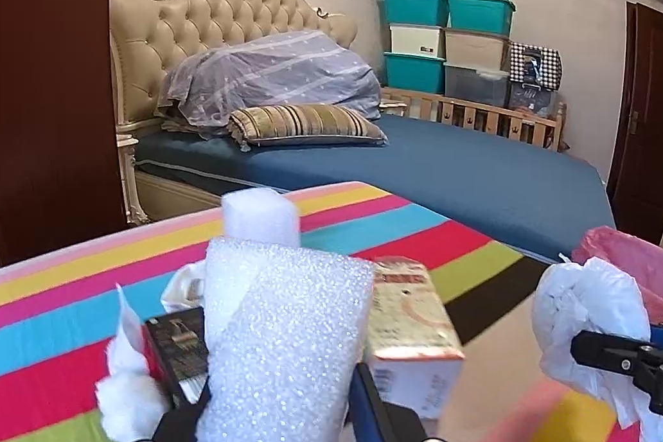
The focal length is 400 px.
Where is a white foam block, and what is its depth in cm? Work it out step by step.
Pixel: (286, 351)
Endpoints: (210, 385), (346, 404)
Size in pixels = sqrt((346 - 210)^2 + (404 - 385)^2) = 137 px
Actual size ≈ 3.5 cm
Distance from the camera = focal length * actual size / size in pixels = 400 * 3.5 / 137 = 10.2 cm
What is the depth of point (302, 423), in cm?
9.3
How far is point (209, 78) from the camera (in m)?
1.528
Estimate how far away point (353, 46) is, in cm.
295.4
